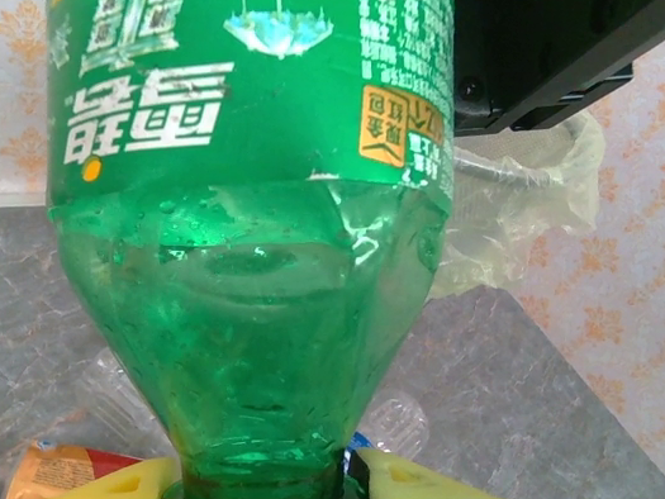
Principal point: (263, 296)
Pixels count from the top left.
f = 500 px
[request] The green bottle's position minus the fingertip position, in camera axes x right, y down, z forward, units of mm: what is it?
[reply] (-3, -48, -33)
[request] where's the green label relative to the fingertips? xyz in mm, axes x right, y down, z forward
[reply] (-11, -60, -33)
